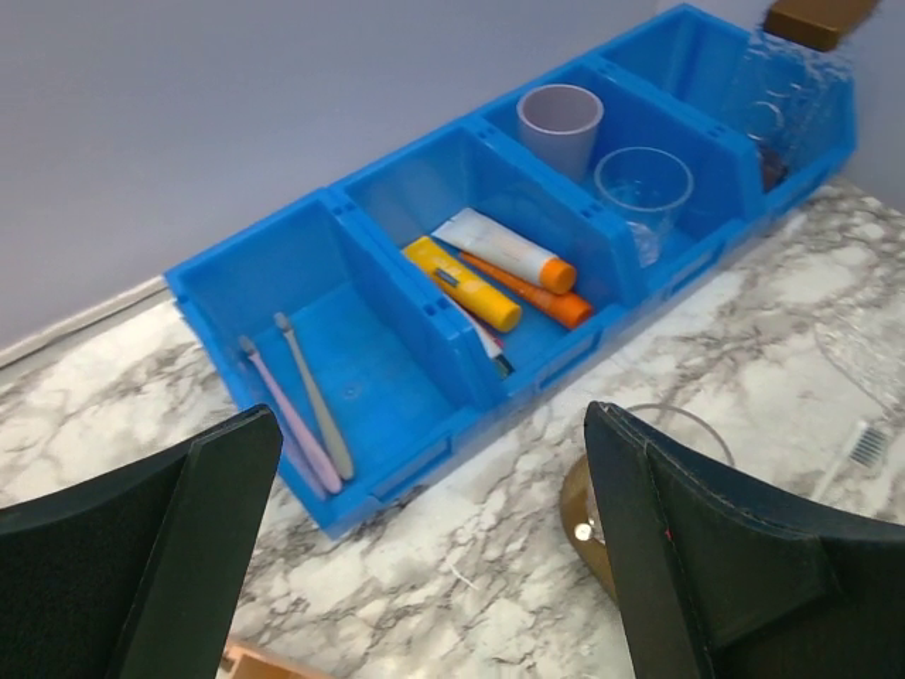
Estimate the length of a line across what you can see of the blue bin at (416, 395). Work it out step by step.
True size ~ 24.9 cm
Edges: (466, 116), (603, 346)
Size in the image = sqrt((603 - 466)**2 + (346 - 116)**2) = 268 px
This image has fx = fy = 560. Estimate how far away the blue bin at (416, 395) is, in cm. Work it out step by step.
Distance from the camera = focal length * true size / size in the image = 560 * 24.9 / 268 = 52.0 cm
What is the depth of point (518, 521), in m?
0.424
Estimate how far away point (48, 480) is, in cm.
47.3
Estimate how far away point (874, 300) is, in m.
0.508
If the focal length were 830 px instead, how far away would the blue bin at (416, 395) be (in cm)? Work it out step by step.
Distance from the camera = focal length * true size / size in the image = 830 * 24.9 / 268 = 77.1 cm
